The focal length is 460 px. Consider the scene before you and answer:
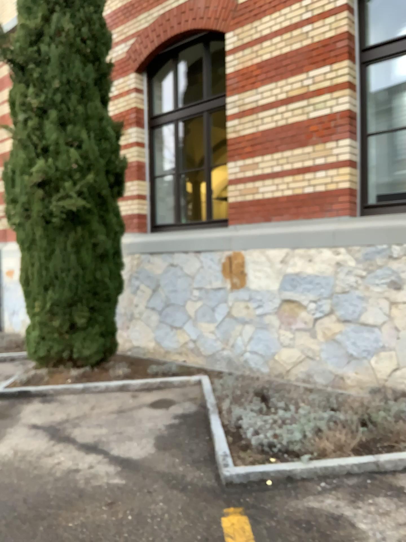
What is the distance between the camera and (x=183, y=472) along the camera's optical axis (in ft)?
10.1

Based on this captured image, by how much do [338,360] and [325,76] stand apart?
2.90m

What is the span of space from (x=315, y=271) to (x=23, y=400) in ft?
11.1

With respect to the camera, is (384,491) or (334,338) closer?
(384,491)

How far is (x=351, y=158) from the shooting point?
179 inches

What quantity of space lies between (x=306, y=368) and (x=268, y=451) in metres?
1.82

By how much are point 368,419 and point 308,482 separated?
0.79 metres

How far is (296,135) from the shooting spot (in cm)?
498

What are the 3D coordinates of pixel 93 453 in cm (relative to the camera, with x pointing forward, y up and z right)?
(346, -142, -82)

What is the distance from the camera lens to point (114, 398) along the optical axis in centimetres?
482

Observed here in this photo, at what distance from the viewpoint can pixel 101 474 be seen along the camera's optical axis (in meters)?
3.11

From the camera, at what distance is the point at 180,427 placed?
388 centimetres

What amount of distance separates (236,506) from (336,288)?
2.56m

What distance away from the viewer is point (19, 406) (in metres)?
4.69

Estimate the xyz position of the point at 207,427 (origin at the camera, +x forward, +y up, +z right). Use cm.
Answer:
(385, -136, 4)

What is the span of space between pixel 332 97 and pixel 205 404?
332cm

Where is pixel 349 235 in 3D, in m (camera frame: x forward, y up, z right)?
(4.52, 0.30, 1.45)

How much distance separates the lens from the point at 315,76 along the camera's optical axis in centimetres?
483

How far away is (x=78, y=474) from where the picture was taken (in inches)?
123
